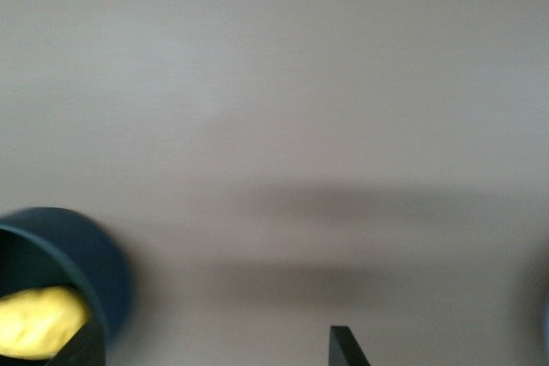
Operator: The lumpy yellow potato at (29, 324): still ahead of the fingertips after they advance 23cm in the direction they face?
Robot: no
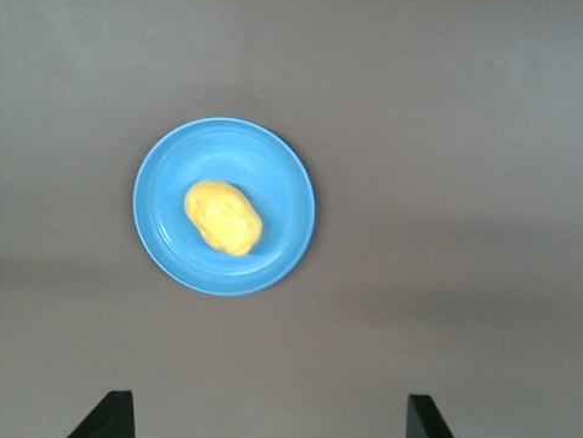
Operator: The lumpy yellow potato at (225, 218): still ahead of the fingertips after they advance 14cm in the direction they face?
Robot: yes
